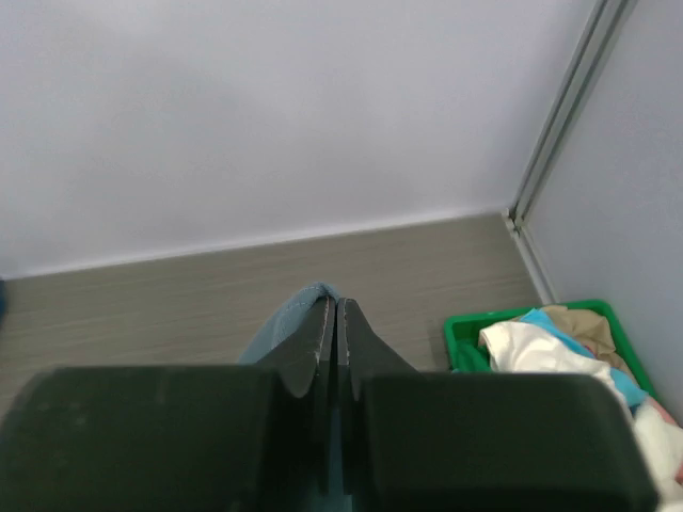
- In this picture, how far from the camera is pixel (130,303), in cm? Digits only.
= 70.7
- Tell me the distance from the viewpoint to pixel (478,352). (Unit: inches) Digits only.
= 21.1
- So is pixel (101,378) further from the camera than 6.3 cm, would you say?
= no
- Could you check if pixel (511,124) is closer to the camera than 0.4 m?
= no
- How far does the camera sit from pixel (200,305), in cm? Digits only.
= 69.8
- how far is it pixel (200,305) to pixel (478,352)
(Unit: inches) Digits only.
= 17.6
